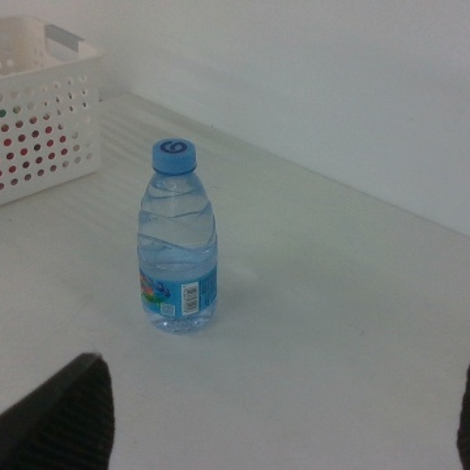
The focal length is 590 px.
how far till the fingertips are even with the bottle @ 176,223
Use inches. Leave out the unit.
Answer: 12.4
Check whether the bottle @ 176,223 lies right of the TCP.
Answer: No
